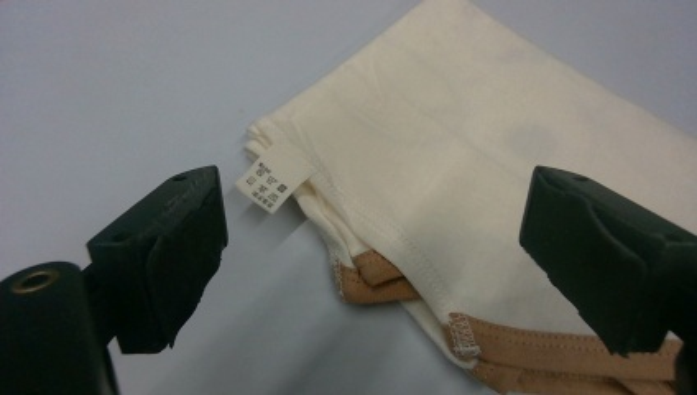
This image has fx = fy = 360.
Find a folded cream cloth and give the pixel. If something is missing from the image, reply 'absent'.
<461, 157>
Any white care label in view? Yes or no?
yes
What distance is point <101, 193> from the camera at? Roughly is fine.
0.14 m
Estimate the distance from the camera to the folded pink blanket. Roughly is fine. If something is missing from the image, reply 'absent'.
absent
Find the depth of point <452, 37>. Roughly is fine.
0.19 m
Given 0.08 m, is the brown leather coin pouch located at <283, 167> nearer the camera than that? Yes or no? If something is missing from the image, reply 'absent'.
absent
